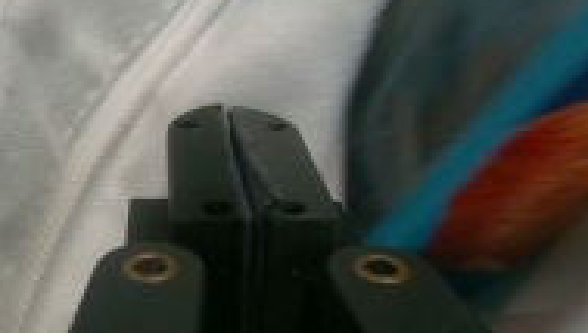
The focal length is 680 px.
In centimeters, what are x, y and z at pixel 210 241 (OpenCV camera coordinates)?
(-1.1, 0.9, 8.5)

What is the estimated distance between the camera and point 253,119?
0.379 feet

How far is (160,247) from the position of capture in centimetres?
8.1

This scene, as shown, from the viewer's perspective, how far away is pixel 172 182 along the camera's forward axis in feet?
0.301

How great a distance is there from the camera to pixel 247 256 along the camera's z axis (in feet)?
0.284

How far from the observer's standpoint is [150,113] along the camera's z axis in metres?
0.123

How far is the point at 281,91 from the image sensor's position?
12.6 cm

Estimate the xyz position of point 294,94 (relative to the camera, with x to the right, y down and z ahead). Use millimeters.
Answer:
(-1, -13, 127)

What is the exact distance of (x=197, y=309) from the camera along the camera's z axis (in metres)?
0.070

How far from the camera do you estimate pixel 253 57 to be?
5.00 inches

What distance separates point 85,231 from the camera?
0.116m

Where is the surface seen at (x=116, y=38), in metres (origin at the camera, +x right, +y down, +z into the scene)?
(-0.034, -0.024, 0.126)
